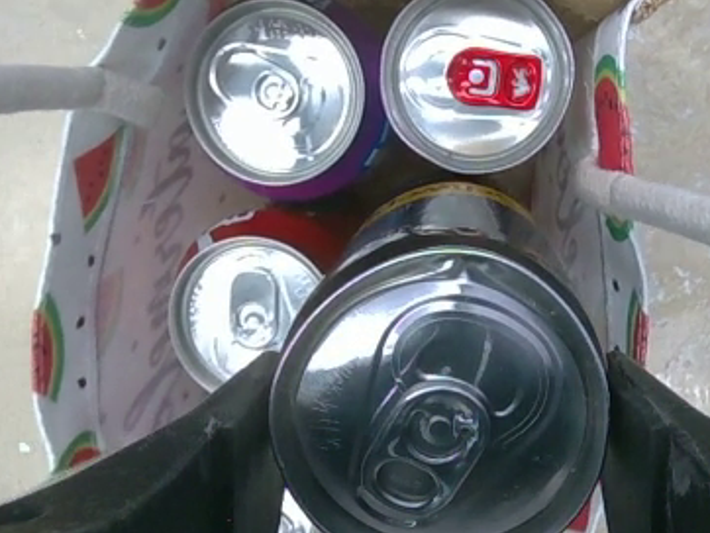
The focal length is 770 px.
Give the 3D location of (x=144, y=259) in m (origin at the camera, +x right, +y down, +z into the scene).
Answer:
(-0.069, -0.002, 0.267)

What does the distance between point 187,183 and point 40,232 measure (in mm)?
125

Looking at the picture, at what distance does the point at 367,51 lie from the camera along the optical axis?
0.748ft

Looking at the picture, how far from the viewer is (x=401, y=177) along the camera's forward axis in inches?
10.34

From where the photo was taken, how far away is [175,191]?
278 millimetres

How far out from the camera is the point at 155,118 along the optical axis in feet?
0.752

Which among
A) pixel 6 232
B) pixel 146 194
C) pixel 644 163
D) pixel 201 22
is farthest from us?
pixel 6 232

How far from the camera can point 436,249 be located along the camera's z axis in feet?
0.382

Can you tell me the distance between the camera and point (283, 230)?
0.797ft

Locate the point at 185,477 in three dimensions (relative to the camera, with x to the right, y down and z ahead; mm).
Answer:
(-19, 24, 89)

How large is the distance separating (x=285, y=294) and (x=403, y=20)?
89 millimetres

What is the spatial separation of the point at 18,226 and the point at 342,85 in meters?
0.215

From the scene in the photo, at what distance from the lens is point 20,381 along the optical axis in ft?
1.278

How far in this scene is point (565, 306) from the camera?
11.5 centimetres

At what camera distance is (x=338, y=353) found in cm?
11.9

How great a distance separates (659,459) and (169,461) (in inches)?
2.35

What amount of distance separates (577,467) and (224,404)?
0.055 m

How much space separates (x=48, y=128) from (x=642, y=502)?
13.14 inches

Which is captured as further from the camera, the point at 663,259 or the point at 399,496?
the point at 663,259

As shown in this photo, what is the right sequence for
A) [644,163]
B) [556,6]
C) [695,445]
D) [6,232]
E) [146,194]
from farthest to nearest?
[6,232] > [644,163] > [146,194] > [556,6] > [695,445]

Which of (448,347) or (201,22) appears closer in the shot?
(448,347)

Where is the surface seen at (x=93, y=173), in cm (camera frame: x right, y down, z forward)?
(-7.1, -2.5, 22.1)

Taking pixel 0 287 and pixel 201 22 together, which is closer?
pixel 201 22
